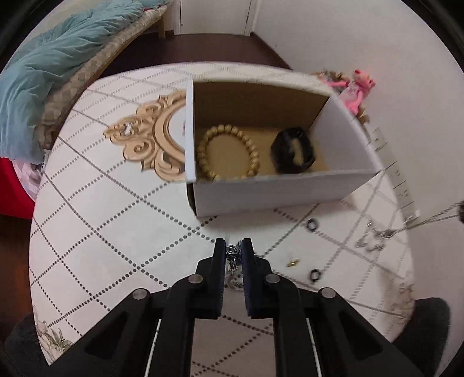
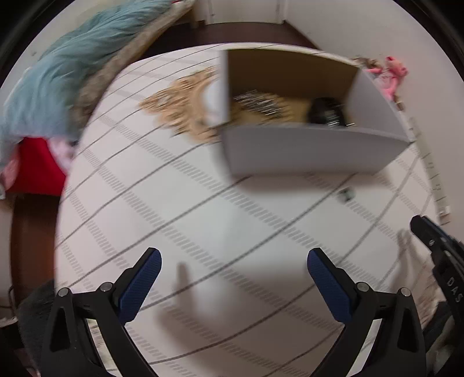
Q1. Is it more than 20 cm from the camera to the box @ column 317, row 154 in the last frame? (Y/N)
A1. N

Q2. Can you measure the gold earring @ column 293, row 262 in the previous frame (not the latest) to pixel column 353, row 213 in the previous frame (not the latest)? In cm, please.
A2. My estimate is 11.3 cm.

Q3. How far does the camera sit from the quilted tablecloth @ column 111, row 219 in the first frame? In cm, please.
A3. Estimated at 15.1 cm.

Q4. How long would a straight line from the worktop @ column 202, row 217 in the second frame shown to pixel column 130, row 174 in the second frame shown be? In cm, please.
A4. They're about 9.7 cm apart.

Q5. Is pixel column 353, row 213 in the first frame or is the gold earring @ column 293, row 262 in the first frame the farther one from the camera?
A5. That would be pixel column 353, row 213 in the first frame.

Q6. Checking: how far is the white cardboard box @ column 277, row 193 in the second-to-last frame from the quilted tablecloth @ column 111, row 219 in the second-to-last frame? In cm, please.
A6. Just about 15.9 cm.

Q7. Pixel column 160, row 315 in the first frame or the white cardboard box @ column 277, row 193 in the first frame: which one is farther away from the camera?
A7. The white cardboard box @ column 277, row 193 in the first frame is the more distant one.

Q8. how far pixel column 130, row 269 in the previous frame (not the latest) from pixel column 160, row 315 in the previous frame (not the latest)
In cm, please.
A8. Straight line: 9.4 cm.

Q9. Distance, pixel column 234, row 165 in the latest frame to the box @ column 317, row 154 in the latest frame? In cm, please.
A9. It's about 6.8 cm.

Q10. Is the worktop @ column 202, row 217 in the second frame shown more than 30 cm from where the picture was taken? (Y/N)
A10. N

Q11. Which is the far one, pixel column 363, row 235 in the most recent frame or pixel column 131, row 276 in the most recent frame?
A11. The more distant is pixel column 363, row 235 in the most recent frame.

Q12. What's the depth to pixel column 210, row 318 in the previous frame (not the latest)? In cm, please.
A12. Somewhere near 6.3 cm.

